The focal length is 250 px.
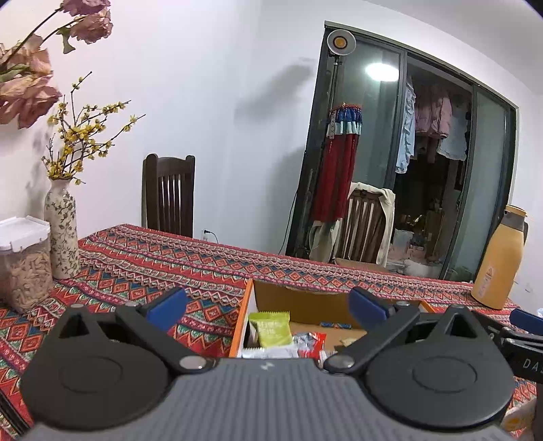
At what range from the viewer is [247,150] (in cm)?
189.5

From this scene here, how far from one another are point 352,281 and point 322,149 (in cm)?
122.3

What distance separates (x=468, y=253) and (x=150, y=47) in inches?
118.02

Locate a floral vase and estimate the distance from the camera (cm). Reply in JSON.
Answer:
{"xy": [62, 231], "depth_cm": 34.8}

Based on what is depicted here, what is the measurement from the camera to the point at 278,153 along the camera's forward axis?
6.239 ft

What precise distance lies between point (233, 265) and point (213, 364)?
55.5 centimetres

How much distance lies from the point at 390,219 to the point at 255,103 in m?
1.318

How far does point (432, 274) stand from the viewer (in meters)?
2.569

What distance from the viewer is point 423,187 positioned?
331.0cm

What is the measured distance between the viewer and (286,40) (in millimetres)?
1673

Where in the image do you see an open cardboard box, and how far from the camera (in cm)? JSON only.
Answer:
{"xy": [305, 300], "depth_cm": 40.6}

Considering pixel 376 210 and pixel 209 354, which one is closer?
pixel 209 354

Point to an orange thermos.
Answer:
(499, 261)

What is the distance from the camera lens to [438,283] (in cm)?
67.8

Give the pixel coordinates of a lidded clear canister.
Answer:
[24,263]

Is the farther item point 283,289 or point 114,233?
point 114,233

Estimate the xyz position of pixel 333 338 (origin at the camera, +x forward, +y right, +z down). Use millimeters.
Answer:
(385, 109, 186)

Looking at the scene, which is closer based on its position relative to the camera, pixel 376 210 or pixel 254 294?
pixel 254 294

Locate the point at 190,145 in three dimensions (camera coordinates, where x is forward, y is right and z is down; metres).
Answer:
(1.167, -0.383, -0.398)

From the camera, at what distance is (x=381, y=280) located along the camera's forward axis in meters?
0.655

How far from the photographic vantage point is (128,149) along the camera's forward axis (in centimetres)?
69.1

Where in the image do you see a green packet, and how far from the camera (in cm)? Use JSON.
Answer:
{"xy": [273, 328], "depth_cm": 30.8}
